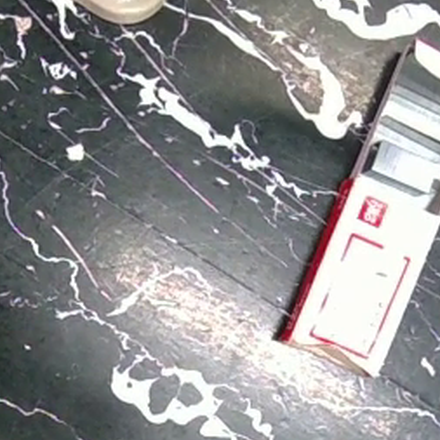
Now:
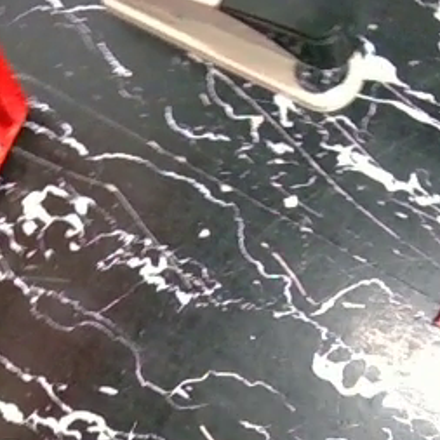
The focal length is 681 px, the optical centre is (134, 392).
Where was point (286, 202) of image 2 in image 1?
[69, 153]
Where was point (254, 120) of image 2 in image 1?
[19, 24]
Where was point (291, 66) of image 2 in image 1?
out of view
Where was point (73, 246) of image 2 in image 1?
out of view
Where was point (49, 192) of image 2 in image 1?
out of view
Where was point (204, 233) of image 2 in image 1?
out of view
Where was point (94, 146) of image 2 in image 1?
out of view
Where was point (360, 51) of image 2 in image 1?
out of view
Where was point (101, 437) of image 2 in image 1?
out of view
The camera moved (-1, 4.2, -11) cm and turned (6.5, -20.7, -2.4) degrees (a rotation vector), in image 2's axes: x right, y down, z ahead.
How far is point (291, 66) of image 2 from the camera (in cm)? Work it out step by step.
In image 1: out of view, so can't triangulate
Depth ≈ 35.2 cm
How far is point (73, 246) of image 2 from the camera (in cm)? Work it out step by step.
In image 1: out of view, so can't triangulate
Depth ≈ 39.3 cm
